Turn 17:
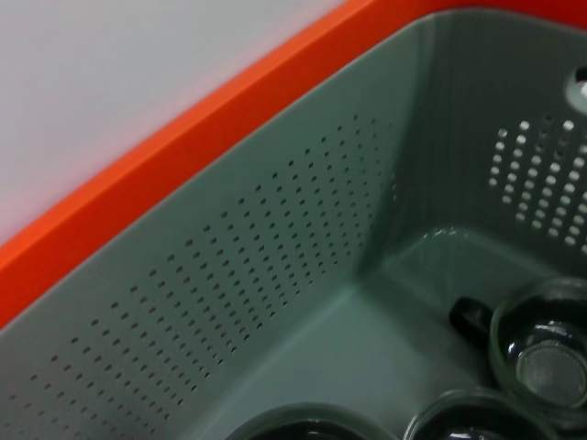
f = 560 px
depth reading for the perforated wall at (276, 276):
309 millimeters.
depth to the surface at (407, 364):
333 millimeters.
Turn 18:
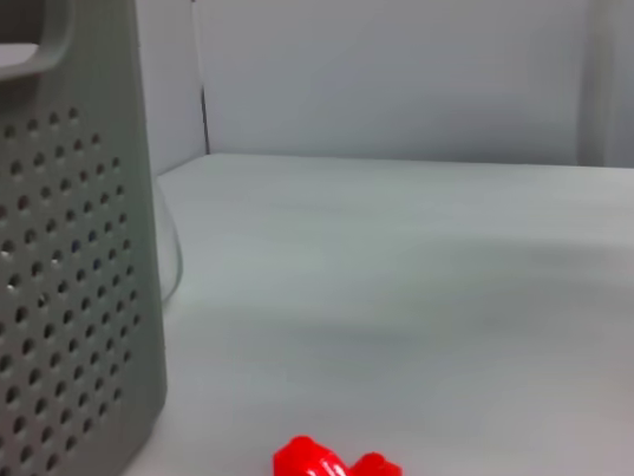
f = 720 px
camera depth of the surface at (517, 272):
460 millimeters.
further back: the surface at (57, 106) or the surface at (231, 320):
The surface at (231, 320).
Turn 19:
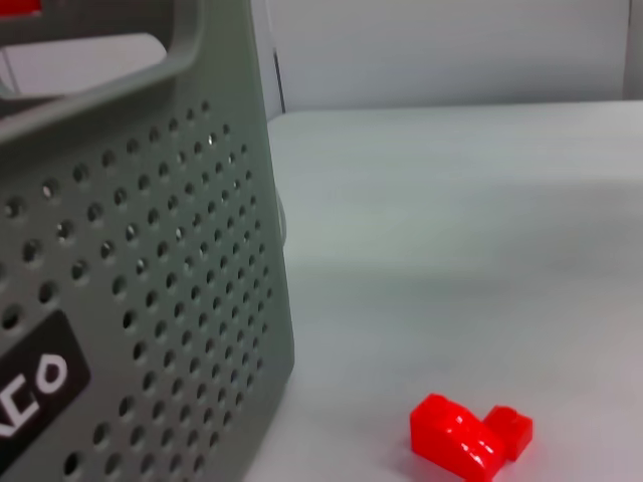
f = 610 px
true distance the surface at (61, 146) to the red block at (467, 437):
170 millimeters.
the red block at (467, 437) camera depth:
226 millimeters.
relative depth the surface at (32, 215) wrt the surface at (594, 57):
-529 millimeters.
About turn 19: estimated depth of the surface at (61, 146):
137 millimeters.
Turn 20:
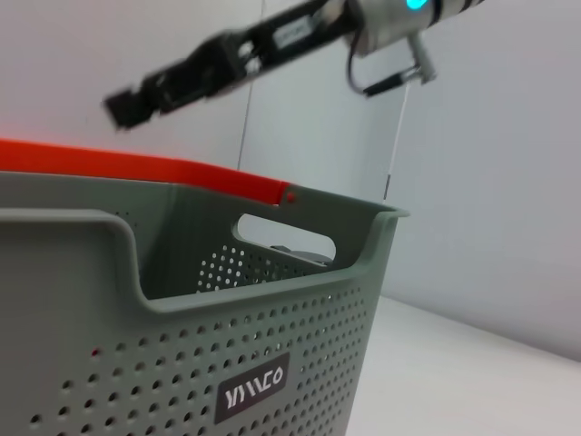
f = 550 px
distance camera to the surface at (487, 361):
717 millimeters.
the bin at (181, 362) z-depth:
240 millimeters.
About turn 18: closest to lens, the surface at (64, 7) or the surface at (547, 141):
The surface at (64, 7).
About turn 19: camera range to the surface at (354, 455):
245 millimeters.
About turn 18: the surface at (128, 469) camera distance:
281 millimeters.
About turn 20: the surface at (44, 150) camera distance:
437 millimeters.
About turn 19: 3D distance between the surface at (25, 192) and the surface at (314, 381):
188 millimeters.
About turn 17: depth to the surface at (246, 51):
220 millimeters.
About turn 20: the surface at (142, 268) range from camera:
532 millimeters.
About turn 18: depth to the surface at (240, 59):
791 millimeters.
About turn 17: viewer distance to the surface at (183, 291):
263 millimeters.
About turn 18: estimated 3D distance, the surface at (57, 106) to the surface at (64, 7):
29 millimeters.
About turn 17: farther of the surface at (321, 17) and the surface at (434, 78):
The surface at (434, 78).
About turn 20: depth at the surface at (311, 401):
346 millimeters.
